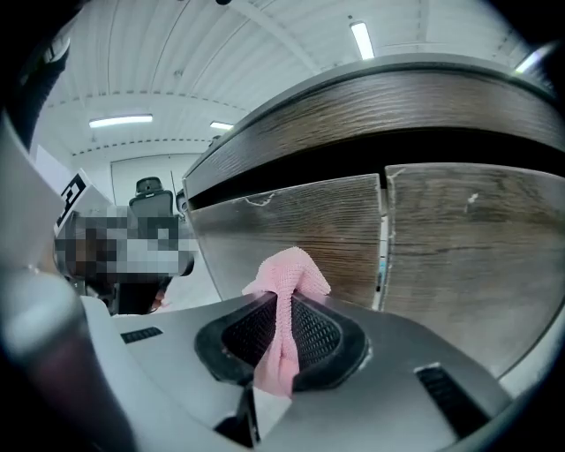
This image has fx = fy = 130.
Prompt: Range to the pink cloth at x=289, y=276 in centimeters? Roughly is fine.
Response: 10 centimeters

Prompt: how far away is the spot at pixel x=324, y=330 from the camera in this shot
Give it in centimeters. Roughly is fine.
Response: 6 centimeters

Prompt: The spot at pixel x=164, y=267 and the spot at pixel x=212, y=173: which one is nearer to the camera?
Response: The spot at pixel x=164, y=267

